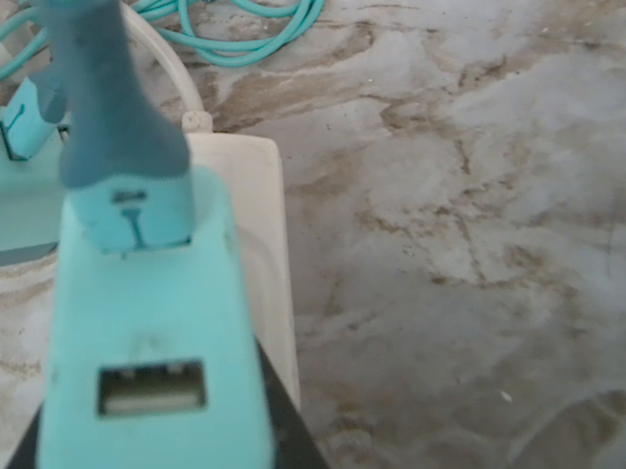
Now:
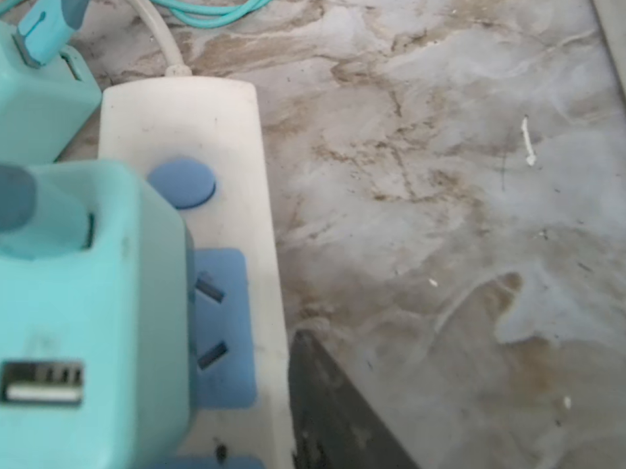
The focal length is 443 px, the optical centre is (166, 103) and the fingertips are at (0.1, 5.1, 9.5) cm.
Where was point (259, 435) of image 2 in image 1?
out of view
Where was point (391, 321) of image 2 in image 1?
[449, 443]
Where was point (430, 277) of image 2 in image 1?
[502, 390]
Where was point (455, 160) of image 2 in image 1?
[541, 232]
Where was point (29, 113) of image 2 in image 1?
[18, 207]
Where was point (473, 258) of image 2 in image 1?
[563, 367]
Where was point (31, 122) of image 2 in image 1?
[20, 215]
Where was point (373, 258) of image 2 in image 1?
[428, 359]
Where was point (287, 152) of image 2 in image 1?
[325, 219]
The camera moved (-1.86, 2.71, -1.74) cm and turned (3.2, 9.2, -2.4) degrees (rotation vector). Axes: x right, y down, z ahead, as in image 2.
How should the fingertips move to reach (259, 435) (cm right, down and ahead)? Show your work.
Same point in image 1: out of view, so can't triangulate
Depth by eye ≈ 9.7 cm
Right of the camera ≈ 2.0 cm
Down from the camera ≈ 6.8 cm
From the fingertips = (right, down, depth) - fingertips = (2.0, 6.8, 9.7) - (0.1, 5.1, 9.5) = (1.9, 1.7, 0.2) cm
Between the fingers? maybe
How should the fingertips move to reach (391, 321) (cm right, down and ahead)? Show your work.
Same point in image 1: (449, 443)
Lens distortion: small
Without the rotation = (449, 443) rotated by (-3.2, -9.2, 2.4) degrees = (353, 463)
Shift in y = 463 - 321 = 142 px
Pixels from centre = 463 - 103 = 360 px
Depth = (focal length × move down - pixels from centre × move ahead) / shift = (443 × 2.71 - 360 × (-1.74)) / 142 = (1200.53 - (-626.4)) / 142 = 1826.93 / 142 = 12.9 cm
Right of the camera ≈ 6.6 cm
Down from the camera ≈ 5.9 cm
From the fingertips = (right, down, depth) - fingertips = (6.6, 5.9, 12.9) - (0.1, 5.1, 9.5) = (6.5, 0.8, 3.4) cm
Between the fingers? no
